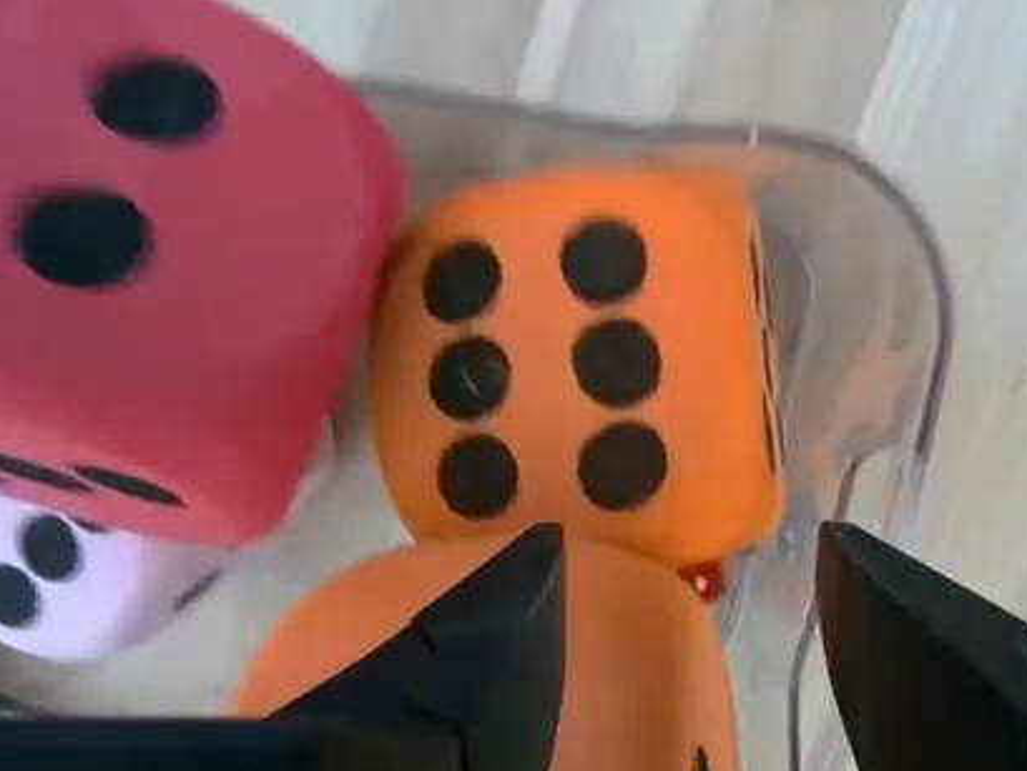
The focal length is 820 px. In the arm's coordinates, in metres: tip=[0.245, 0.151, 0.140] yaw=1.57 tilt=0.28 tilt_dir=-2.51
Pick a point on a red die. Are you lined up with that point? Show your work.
Red die: at (86, 274)
Spot straight below the gripper: (702, 488)
Error right in the image: about -0.092 m
Error up in the image: about 0.039 m
Image right, in the arm's axes = (cos(yaw), sin(yaw)) = (cos(1.57), sin(1.57)) = (0.001, 1.000)
Image up, in the arm's axes = (-sin(yaw), cos(yaw)) = (-1.000, 0.001)
Move = error right * image right + error up * image up = -0.092 * (0.001, 1.000) + 0.039 * (-1.000, 0.001) = (-0.039, -0.092) m
New position = tip + move = (0.245, 0.151) + (-0.039, -0.092) = (0.206, 0.059) m
Distance to move = sqrt((-0.039)^2 + (-0.092)^2) = 0.100 m
Lined up (within 0.02 m)? 0.100 >= 0.02, so no
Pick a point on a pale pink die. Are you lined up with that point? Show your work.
Pale pink die: at (8, 548)
Spot straight below the gripper: (702, 488)
Error right in the image: about -0.175 m
Error up in the image: about -0.025 m
Image right, in the arm's axes = (cos(yaw), sin(yaw)) = (cos(1.57), sin(1.57)) = (0.001, 1.000)
Image up, in the arm's axes = (-sin(yaw), cos(yaw)) = (-1.000, 0.001)
Move = error right * image right + error up * image up = -0.175 * (0.001, 1.000) + (-0.025) * (-1.000, 0.001) = (0.025, -0.175) m
New position = tip + move = (0.245, 0.151) + (0.025, -0.175) = (0.270, -0.024) m
Distance to move = sqrt(0.025^2 + (-0.175)^2) = 0.177 m
Lined up (within 0.02 m)? 0.177 >= 0.02, so no
